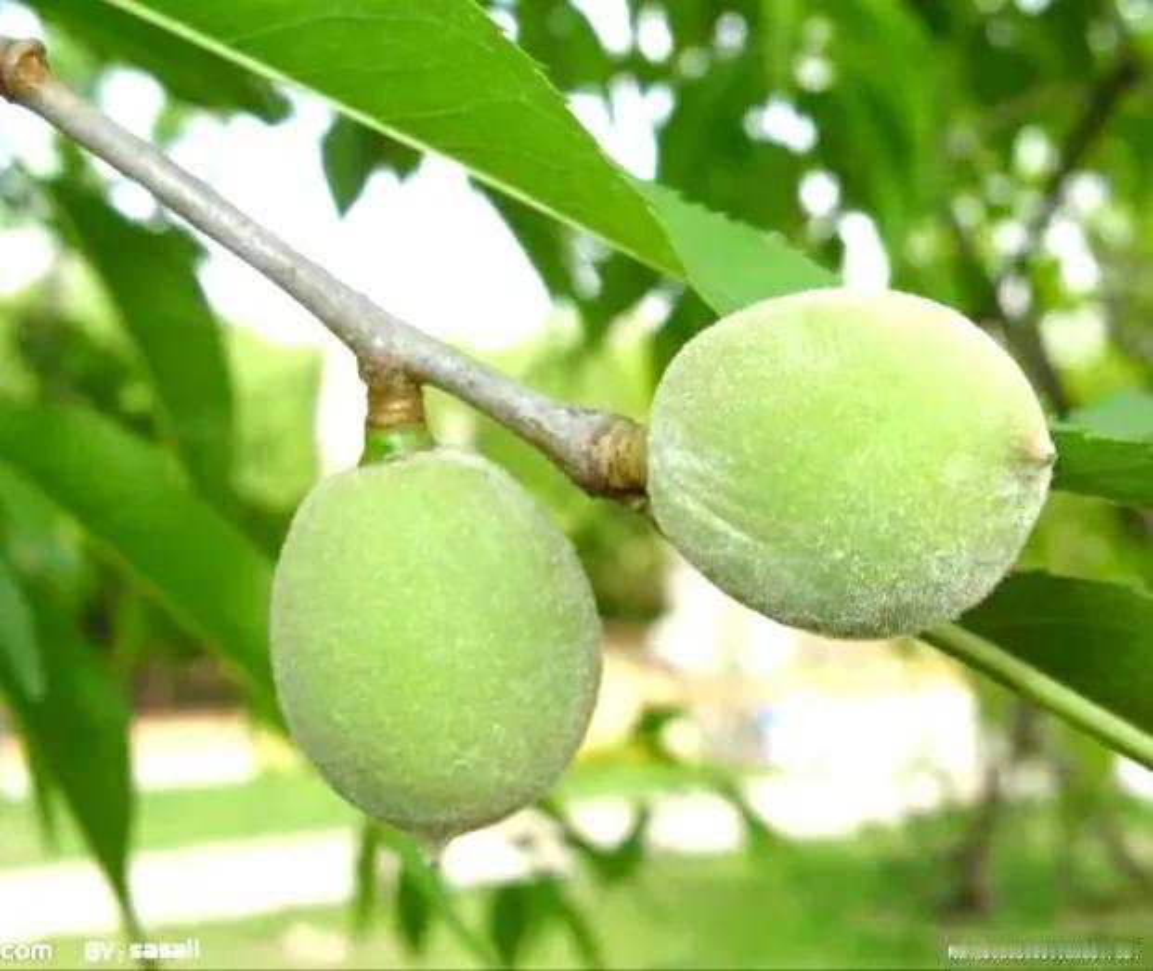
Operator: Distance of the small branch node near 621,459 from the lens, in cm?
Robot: 28.5
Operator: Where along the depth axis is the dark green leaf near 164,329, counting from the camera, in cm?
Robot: 46.9
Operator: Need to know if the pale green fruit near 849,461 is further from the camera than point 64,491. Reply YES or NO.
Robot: NO
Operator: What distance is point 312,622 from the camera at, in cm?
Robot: 29.2
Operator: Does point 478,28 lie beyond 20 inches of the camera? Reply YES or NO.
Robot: NO
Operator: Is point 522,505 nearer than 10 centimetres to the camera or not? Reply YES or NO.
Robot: NO
